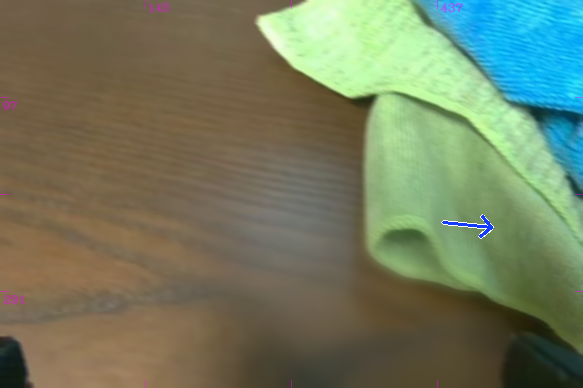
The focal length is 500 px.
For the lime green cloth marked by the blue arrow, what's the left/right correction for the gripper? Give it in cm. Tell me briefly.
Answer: Something like 9.1 cm to the right.
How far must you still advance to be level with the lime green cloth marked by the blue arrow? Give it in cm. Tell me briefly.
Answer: Roughly 10.0 cm ahead of the tips.
